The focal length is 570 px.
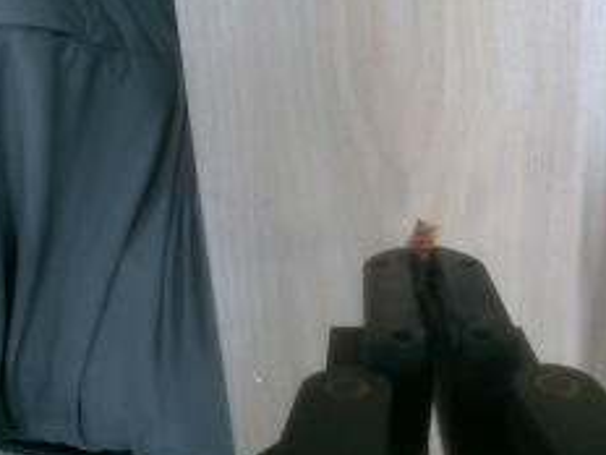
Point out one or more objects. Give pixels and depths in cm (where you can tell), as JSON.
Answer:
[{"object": "tiny reddish-brown scrap", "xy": [421, 234]}, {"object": "grey cloth garment", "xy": [11, 205], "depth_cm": 22.7}]

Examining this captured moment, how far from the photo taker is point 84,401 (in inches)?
10.64

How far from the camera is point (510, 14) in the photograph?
0.481 ft

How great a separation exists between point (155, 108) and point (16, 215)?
0.067 m

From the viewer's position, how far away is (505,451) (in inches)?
2.73

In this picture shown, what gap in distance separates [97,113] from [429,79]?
137mm

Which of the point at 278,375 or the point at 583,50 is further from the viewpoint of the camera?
the point at 278,375

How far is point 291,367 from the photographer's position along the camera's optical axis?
185 millimetres

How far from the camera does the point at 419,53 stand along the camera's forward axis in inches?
6.08

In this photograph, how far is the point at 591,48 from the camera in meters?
0.143

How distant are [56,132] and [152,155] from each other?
3.8 cm

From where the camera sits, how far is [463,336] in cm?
7.7

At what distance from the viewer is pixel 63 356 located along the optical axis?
263mm

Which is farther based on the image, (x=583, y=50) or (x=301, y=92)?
(x=301, y=92)

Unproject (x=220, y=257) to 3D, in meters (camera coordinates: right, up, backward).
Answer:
(-0.025, -0.010, -0.182)

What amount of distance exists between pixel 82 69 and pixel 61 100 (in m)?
0.014

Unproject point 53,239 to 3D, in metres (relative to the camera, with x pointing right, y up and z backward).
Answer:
(-0.101, -0.005, -0.245)

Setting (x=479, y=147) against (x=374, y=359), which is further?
(x=479, y=147)
